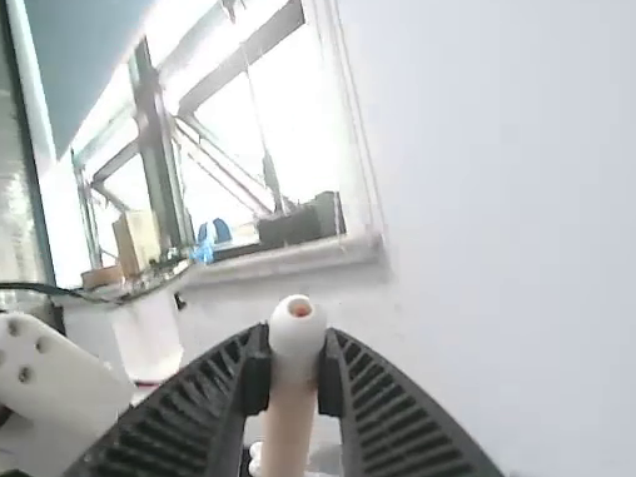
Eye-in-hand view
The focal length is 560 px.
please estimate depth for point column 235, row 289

roughly 41.3 in

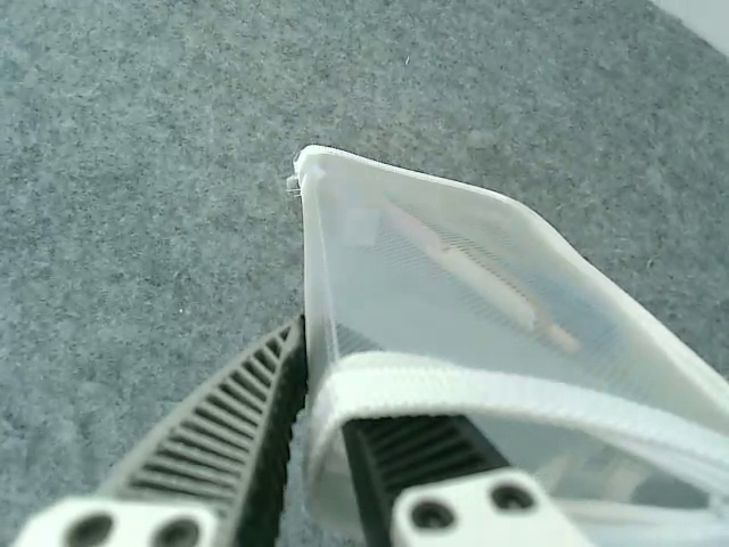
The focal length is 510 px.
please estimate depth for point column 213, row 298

roughly 10.8 in

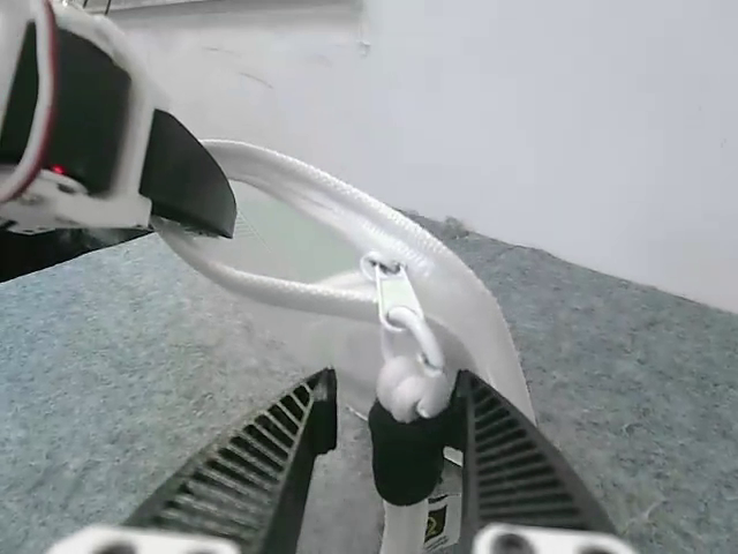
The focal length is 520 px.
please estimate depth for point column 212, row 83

roughly 34.8 in

